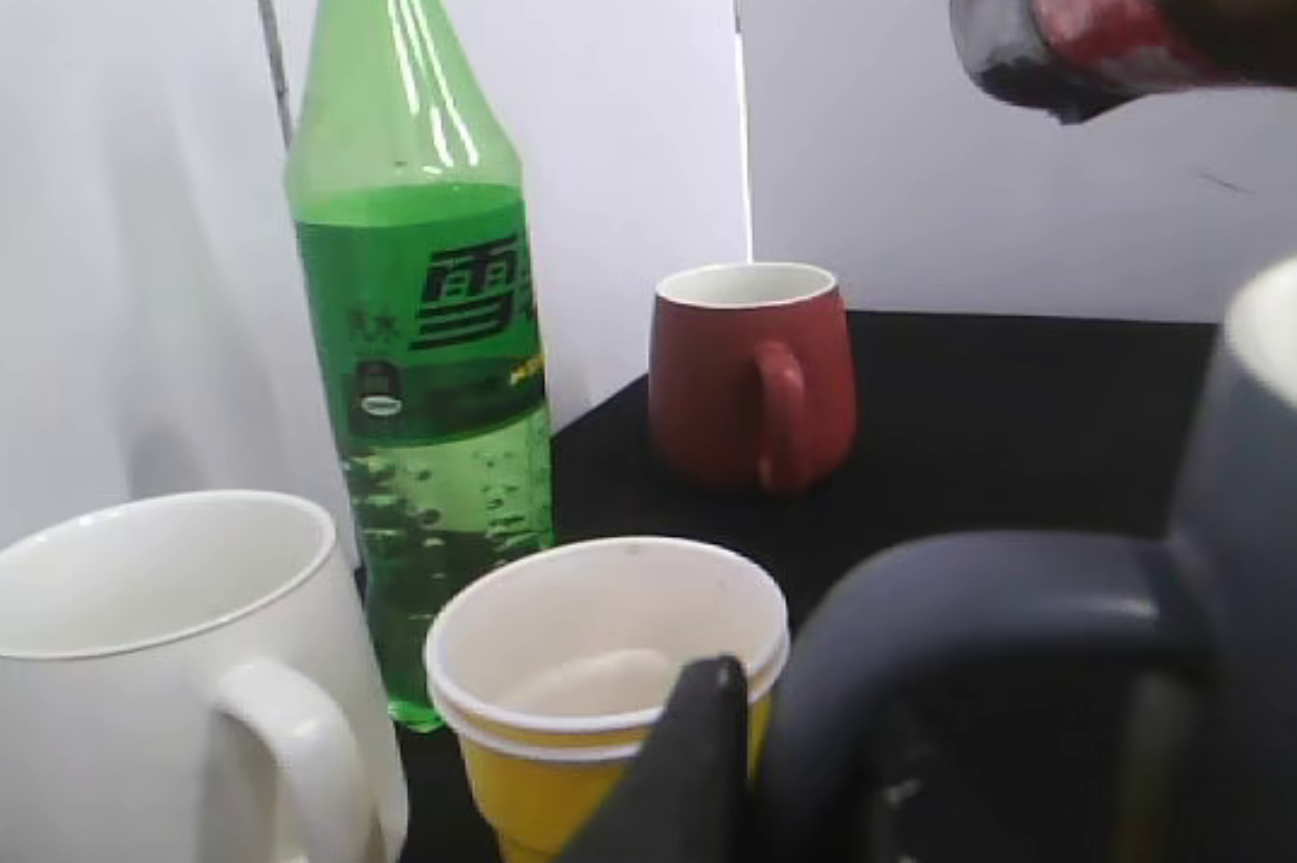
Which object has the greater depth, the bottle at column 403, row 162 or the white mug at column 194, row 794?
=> the bottle
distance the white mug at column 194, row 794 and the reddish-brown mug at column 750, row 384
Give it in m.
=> 0.265 m
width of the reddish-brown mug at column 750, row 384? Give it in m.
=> 0.086 m
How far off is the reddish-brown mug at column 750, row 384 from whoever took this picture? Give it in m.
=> 0.471 m
